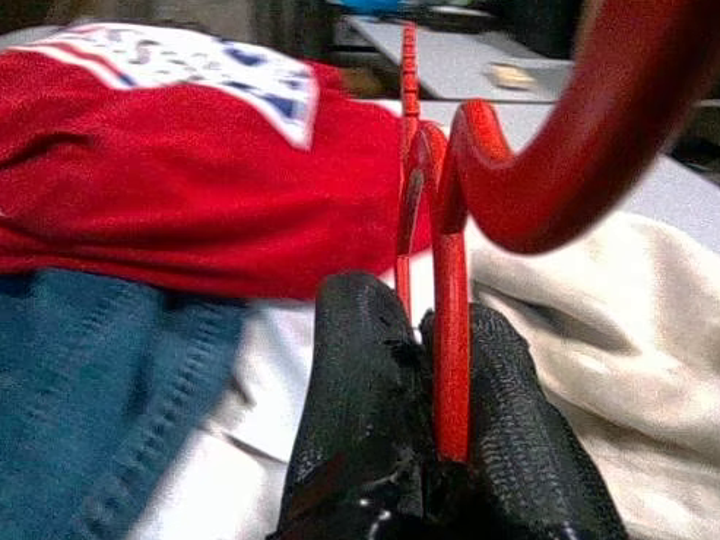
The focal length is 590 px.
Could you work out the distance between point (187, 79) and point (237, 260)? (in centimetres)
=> about 19.1 centimetres
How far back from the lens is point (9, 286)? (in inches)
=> about 11.5 inches
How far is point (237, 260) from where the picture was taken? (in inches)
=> about 10.8 inches
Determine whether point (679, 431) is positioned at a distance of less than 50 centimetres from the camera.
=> yes
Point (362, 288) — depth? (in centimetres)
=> about 8.3 centimetres
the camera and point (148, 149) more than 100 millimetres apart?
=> yes
